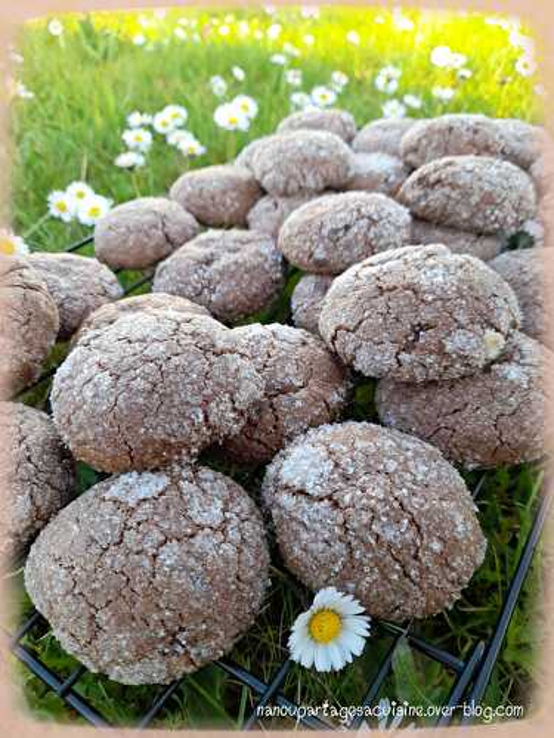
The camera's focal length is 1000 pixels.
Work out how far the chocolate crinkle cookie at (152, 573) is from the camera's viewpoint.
22.8 centimetres.
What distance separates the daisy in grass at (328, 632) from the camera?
23.2 centimetres.
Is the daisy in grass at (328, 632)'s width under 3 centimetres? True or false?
True.
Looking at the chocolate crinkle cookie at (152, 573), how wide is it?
5.4 centimetres.
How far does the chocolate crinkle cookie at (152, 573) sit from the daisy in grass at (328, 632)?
4.3 centimetres.
